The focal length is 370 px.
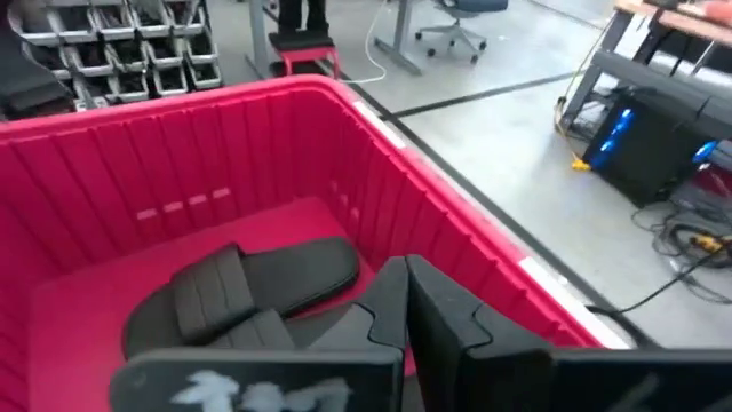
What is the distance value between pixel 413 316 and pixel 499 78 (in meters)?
3.204

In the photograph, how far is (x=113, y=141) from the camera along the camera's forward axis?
0.393 meters

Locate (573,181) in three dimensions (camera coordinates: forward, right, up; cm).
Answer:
(203.9, 114.9, 14.5)

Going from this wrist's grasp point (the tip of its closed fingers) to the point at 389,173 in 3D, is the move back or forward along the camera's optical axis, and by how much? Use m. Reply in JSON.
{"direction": "forward", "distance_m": 0.293}

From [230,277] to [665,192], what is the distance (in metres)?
2.278

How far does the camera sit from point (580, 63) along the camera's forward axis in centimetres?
333.7

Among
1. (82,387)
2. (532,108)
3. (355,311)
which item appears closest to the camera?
(355,311)

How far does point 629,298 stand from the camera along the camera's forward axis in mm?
1482

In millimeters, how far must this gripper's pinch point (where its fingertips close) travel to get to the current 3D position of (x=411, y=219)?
286

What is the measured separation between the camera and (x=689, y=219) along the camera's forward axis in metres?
1.880

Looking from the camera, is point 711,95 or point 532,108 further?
point 532,108

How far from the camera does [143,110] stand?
39.4 cm

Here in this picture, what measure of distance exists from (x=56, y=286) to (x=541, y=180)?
2.077 meters

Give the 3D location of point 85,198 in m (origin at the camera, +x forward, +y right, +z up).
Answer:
(0.410, -0.317, 0.010)

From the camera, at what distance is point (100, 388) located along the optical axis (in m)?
0.364

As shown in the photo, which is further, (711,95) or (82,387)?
(711,95)

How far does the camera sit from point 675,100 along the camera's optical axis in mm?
1900

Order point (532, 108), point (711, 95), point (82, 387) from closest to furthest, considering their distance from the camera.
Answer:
point (82, 387), point (711, 95), point (532, 108)

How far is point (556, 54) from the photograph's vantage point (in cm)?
344.3

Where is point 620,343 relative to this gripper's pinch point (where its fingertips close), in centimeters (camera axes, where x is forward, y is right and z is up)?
(13.9, 16.2, -7.4)

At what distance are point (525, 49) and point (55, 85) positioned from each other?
3731mm

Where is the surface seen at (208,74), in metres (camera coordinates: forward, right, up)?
(2.083, -0.900, 0.753)

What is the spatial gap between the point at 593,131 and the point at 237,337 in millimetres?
2674

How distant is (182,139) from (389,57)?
2824 millimetres

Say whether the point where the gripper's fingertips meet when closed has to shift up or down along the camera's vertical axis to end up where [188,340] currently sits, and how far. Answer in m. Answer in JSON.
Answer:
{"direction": "down", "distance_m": 0.116}

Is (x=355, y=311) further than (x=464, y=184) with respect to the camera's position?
No

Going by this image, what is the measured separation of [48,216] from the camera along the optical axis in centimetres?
40.0
